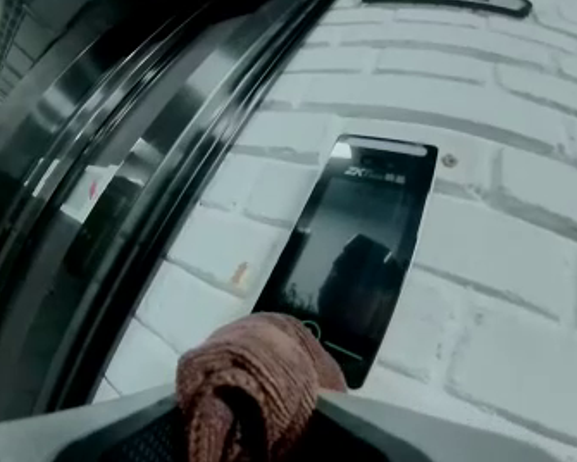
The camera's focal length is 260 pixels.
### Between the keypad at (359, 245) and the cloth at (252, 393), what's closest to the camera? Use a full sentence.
Comparing the keypad at (359, 245) with the cloth at (252, 393), the nearer to the camera is the cloth.

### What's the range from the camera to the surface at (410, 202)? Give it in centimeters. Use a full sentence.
The surface at (410, 202) has a depth from the camera of 15.0 cm.

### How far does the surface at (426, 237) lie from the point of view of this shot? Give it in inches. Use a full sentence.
The surface at (426, 237) is at a depth of 6.4 in.

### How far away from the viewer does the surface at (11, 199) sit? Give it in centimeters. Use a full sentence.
Along the camera's viewing axis, the surface at (11, 199) is 111.6 cm out.

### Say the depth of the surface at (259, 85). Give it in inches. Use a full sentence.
The surface at (259, 85) is at a depth of 11.0 in.

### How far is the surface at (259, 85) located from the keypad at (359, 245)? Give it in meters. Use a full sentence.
The distance from the surface at (259, 85) to the keypad at (359, 245) is 0.231 m.

